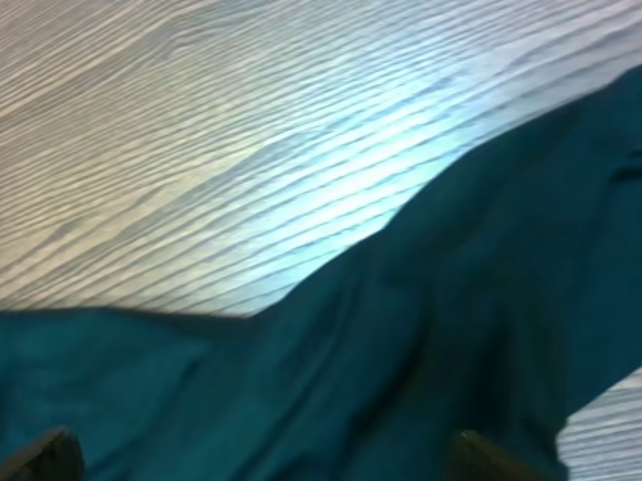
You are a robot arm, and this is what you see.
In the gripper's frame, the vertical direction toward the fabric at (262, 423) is down.
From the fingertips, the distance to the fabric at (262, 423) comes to 22.4 cm.
